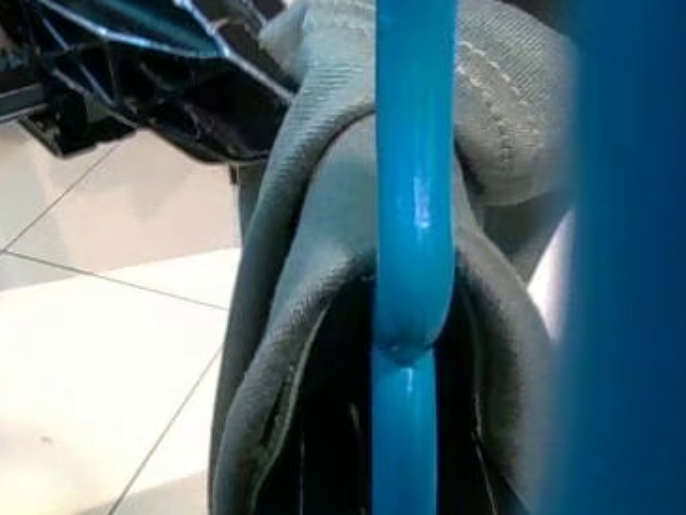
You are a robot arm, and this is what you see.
what depth is the cloth located at (277, 391) at
In centimeters, please. Digits only.
8.2

What's the front-to-back distance from the spot at pixel (545, 514) to the spot at pixel (128, 8), relative to the camera? In centimeters, please. Digits only.
5.8

Could you estimate how far the spot at pixel (544, 359) is from the camera? In centimeters, please. Digits only.
7.7

